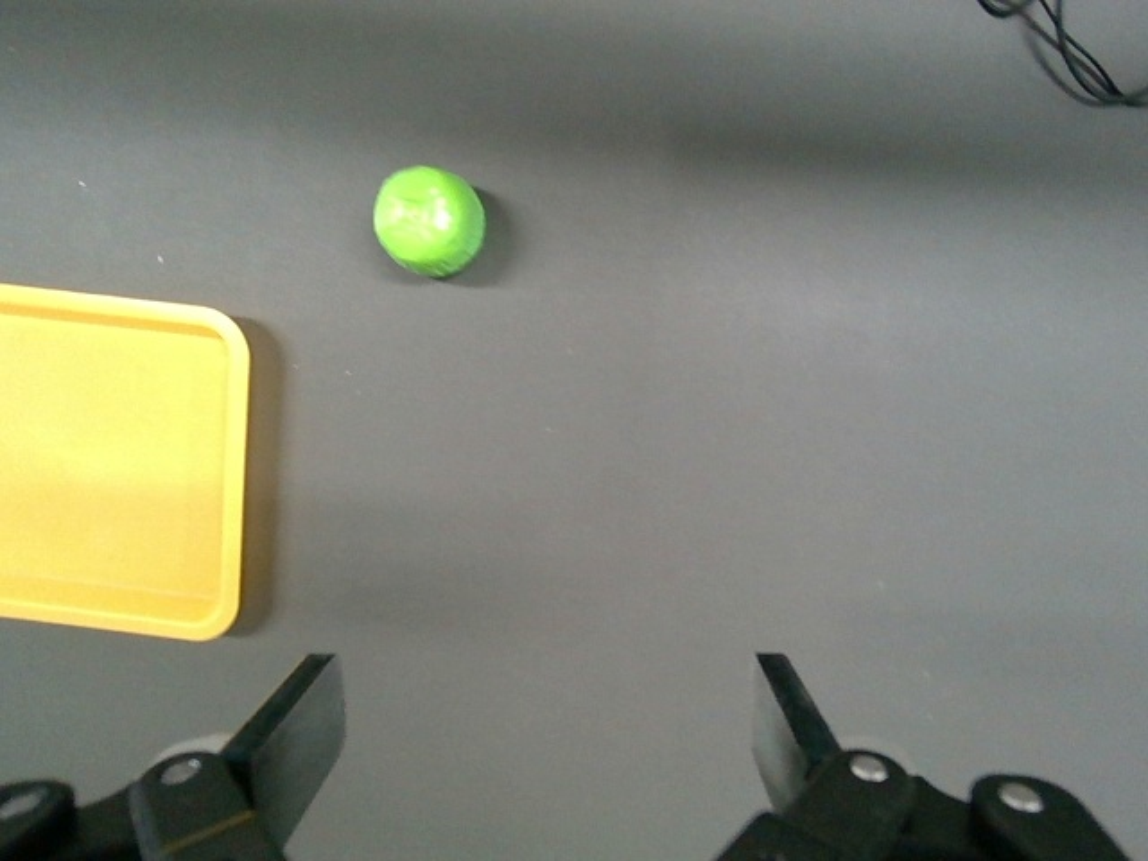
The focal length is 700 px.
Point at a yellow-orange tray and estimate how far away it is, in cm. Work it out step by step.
Location: (121, 390)
Edge pixels: (112, 629), (126, 301)
Span in pixels = sqrt((126 - 112)**2 + (629 - 301)**2) = 328 px
Real span ~ 26.1 cm
Depth = focal length * real span / span in pixels = 700 * 26.1 / 328 = 55.7 cm
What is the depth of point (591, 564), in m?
0.557
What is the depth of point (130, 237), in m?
0.539
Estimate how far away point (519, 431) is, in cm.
54.6
